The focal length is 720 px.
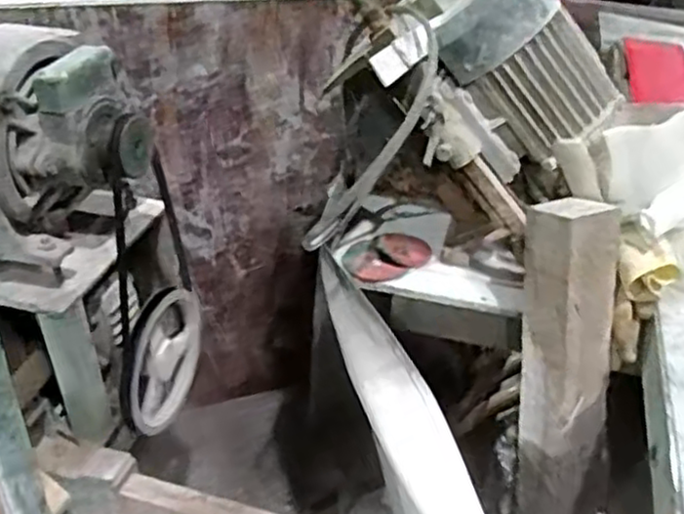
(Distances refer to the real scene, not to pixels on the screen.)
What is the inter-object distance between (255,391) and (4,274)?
0.927 metres

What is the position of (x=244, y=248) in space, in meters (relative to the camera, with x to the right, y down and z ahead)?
(-0.194, -0.017, 1.454)

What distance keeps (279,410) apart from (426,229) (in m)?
0.756

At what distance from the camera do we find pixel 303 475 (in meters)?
1.625

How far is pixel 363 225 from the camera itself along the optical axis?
1.125m

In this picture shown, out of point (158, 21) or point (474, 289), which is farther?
point (158, 21)

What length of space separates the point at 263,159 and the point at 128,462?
0.589 m

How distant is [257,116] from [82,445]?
0.601 m

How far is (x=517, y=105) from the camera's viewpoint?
0.879m

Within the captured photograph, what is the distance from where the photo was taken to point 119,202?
3.376 feet

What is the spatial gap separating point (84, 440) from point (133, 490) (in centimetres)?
11.1

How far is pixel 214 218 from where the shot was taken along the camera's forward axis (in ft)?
4.531

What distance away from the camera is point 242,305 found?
155.2 centimetres

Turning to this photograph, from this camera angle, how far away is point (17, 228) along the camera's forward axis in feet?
2.844

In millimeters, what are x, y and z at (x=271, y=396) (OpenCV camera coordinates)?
(-168, 335, 1753)

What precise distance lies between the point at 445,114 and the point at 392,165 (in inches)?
11.26

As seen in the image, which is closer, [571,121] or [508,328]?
[571,121]

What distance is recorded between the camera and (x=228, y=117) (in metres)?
1.264

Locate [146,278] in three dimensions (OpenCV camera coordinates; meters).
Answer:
(-0.288, 0.031, 1.089)

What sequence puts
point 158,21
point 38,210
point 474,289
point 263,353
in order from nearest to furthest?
point 38,210, point 474,289, point 158,21, point 263,353

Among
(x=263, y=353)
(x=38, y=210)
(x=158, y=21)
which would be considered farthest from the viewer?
(x=263, y=353)

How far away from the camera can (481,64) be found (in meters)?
0.861

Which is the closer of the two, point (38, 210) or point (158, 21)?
point (38, 210)
